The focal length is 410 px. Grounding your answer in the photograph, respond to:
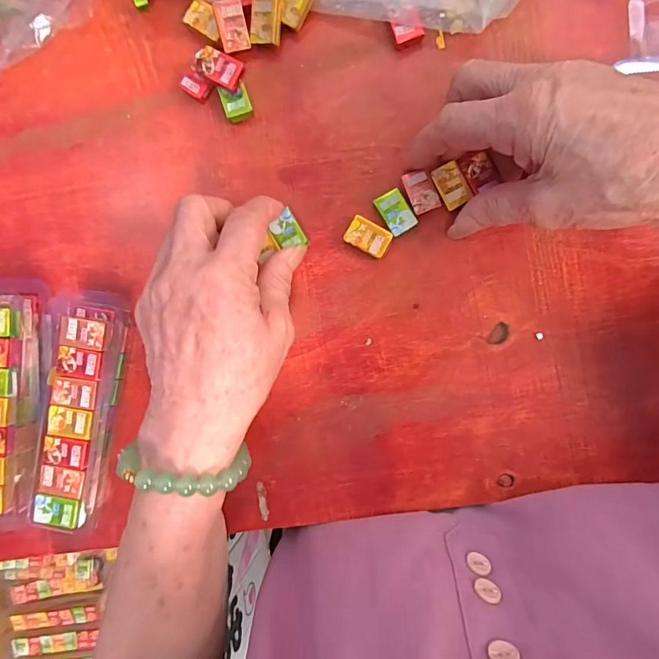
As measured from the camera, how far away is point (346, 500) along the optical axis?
262 mm

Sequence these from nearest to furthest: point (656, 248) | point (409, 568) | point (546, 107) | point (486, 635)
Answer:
point (546, 107), point (486, 635), point (409, 568), point (656, 248)

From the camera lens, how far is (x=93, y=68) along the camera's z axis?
0.26m

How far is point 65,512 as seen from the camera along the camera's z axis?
0.781ft

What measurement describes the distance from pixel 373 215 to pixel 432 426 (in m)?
0.13

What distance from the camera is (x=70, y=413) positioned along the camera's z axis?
0.773 feet

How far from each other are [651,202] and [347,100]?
17.1 centimetres

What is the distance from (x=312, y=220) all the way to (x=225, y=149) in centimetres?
7.3

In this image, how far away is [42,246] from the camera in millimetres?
269

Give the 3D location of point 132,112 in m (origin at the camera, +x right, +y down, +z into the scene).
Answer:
(-0.127, -0.140, 0.261)

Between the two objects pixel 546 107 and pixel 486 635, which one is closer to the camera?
pixel 546 107

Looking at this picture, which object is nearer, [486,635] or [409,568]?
[486,635]

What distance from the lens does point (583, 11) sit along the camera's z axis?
0.23m

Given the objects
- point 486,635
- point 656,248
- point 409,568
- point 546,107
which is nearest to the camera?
point 546,107

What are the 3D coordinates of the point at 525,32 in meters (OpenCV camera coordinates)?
(0.116, -0.176, 0.239)

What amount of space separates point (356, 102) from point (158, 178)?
0.13 meters

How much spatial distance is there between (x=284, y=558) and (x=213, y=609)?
4.7cm

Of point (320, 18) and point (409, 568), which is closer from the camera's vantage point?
point (409, 568)

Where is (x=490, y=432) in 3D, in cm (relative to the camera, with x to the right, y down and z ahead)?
(9.7, 6.2, 25.3)

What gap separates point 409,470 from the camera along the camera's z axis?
256 mm

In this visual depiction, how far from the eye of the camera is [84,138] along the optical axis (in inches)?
10.43

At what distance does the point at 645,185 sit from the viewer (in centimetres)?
16.2

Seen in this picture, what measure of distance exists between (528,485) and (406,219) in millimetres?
175
